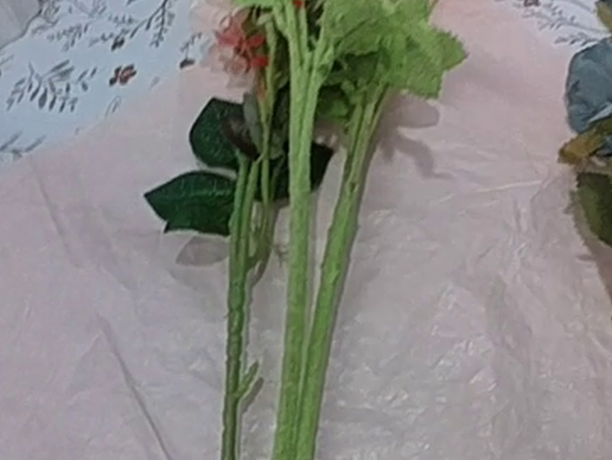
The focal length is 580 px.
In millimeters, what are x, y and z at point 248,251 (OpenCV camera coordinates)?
(-23, 9, 225)

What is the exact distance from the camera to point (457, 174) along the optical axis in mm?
245

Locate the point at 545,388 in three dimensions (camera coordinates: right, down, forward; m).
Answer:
(0.088, 0.057, 0.192)

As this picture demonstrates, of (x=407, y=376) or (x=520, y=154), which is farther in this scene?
(x=520, y=154)

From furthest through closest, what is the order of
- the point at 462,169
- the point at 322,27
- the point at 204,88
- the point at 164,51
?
the point at 164,51 → the point at 204,88 → the point at 462,169 → the point at 322,27

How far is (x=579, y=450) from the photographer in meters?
0.177

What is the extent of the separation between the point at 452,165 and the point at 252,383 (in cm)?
12.8

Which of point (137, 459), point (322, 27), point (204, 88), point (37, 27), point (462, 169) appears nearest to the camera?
point (137, 459)

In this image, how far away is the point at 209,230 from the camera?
0.241 meters

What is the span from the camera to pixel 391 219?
0.775 feet

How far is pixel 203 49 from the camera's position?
0.311 meters

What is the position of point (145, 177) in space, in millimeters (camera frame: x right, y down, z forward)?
(-75, -25, 262)

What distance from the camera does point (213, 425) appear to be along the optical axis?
195 millimetres

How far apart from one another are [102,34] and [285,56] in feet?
0.525

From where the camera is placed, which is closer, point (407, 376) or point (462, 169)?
point (407, 376)

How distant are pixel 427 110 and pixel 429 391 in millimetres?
136

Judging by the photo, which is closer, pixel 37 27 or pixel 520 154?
pixel 520 154

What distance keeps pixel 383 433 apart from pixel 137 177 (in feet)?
0.528

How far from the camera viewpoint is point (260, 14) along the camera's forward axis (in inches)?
9.80

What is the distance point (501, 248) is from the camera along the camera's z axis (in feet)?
0.735

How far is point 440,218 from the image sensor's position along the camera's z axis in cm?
23.4

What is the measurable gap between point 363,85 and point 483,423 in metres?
0.150

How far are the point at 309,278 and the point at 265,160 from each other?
0.170 feet
